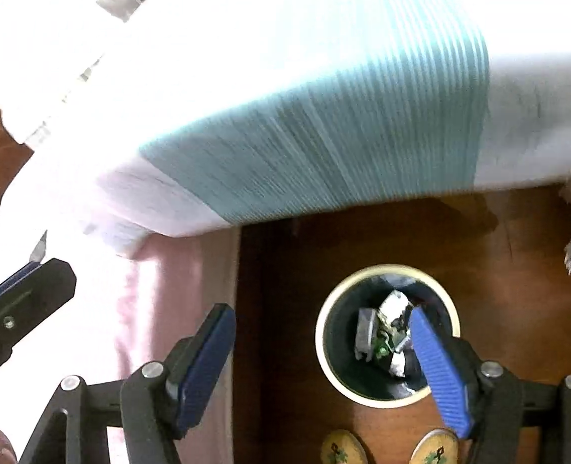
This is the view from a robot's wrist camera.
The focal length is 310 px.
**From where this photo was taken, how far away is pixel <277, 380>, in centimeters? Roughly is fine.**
80

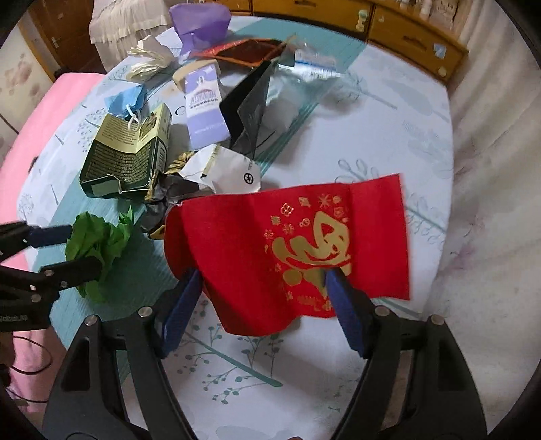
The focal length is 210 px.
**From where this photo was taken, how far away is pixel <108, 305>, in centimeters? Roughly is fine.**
15

